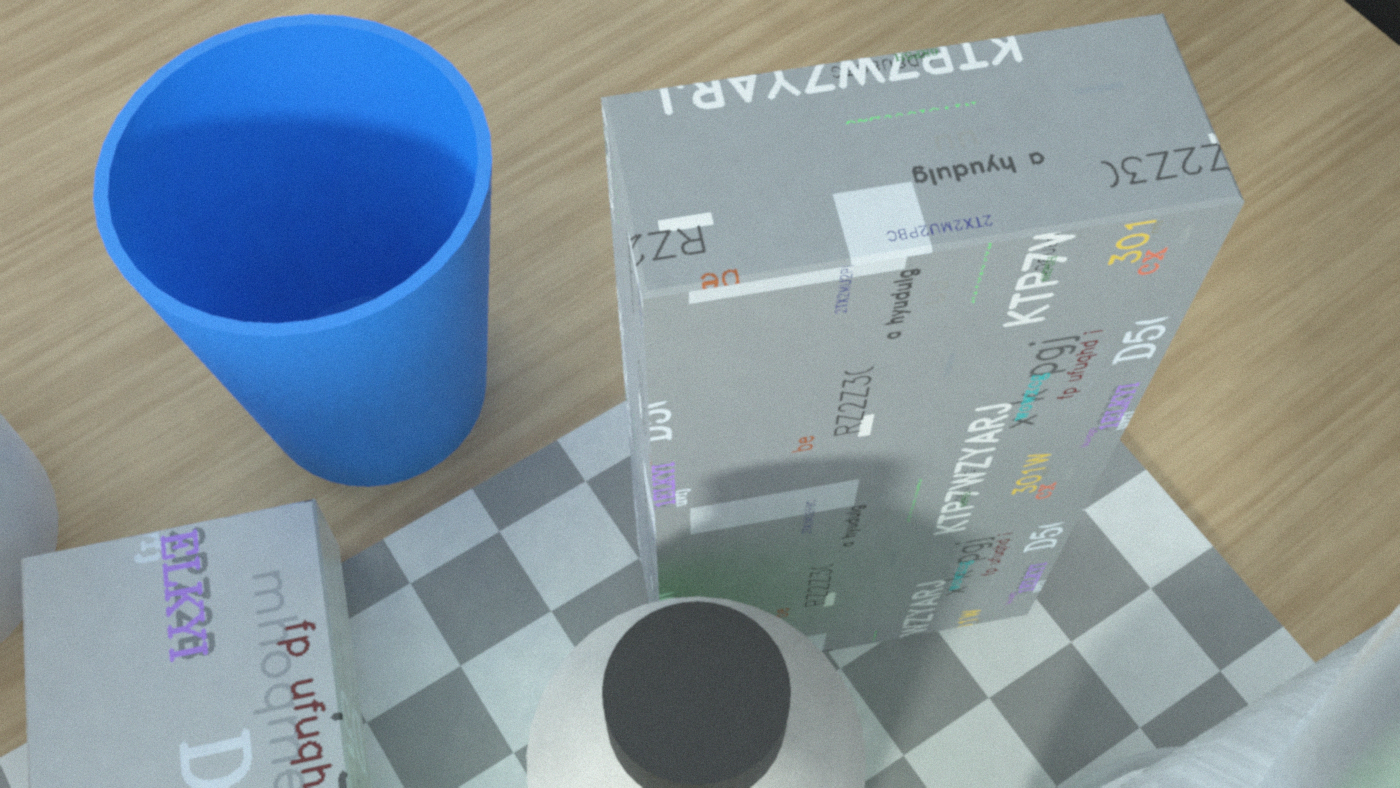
Question: Let me know the depth of the box at pixel (900, 315).
Answer: around 0.246m

Question: Checking: how far is the cup at pixel (311, 227) from my camera right now?
Answer: around 0.405m

Question: From the cup at pixel (311, 227), how far is the box at pixel (900, 315)?
Answer: around 0.208m

Question: If I'm looking through this camera, how far away is pixel (1196, 740)?
Answer: around 0.257m

